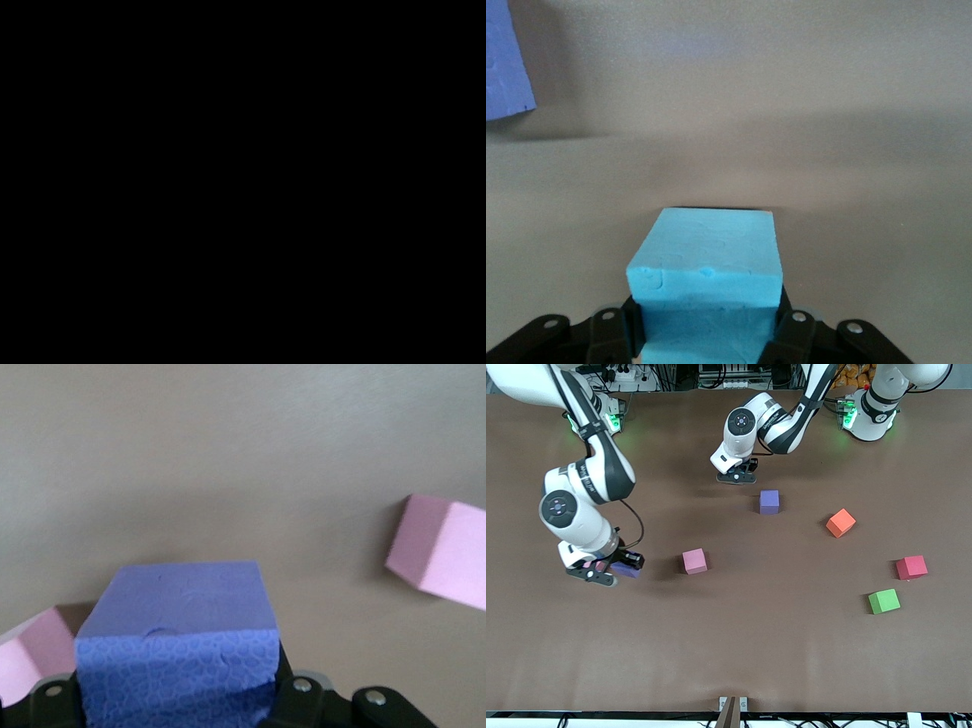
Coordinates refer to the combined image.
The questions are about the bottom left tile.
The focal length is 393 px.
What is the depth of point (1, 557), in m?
0.322
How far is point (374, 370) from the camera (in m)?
0.292
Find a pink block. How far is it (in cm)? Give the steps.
Position in the image: (460, 554)
Opposite edges: (448, 599), (478, 507)
Apparent size = sqrt((478 - 448)^2 + (599 - 507)^2) = 97 px
Actual size: about 6.2 cm
Depth = focal length * actual size / apparent size = 393 * 6.2 / 97 = 25.1 cm
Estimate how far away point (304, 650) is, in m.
0.322
